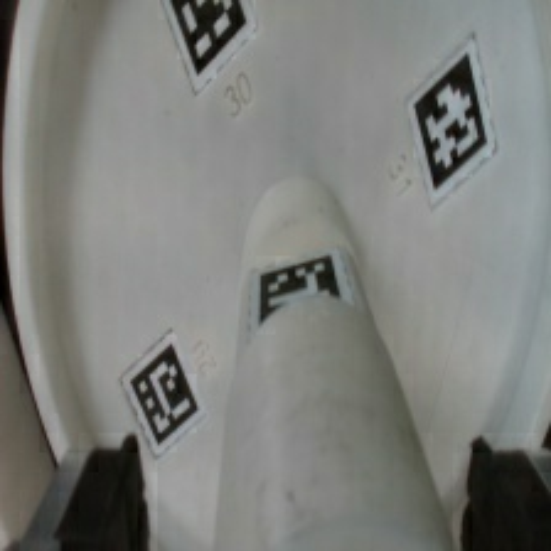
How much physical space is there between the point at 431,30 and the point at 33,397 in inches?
6.63

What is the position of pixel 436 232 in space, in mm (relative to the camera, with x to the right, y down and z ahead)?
(59, -8, 146)

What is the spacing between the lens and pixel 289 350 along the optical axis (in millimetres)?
77

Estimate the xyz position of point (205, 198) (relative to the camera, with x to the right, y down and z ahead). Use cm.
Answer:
(-2.7, -1.5, 14.3)

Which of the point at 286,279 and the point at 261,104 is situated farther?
the point at 261,104

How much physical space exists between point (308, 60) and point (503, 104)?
0.069 m

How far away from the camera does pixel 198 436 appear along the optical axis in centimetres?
16.4

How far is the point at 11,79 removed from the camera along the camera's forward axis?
12.1cm

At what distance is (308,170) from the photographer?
14.1cm

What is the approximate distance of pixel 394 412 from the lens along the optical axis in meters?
0.069

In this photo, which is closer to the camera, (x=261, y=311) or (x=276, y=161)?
(x=261, y=311)

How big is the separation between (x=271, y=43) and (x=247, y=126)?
0.059ft

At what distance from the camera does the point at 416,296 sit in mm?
151

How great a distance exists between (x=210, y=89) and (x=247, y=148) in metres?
0.017

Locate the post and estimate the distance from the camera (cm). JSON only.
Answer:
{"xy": [308, 370], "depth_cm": 7.2}

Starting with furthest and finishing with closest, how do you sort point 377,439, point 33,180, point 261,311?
point 33,180, point 261,311, point 377,439

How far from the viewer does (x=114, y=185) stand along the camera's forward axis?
14.2 centimetres

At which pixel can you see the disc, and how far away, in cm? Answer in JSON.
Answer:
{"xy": [148, 173], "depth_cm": 14.1}

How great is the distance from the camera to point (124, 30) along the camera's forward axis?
0.427 feet
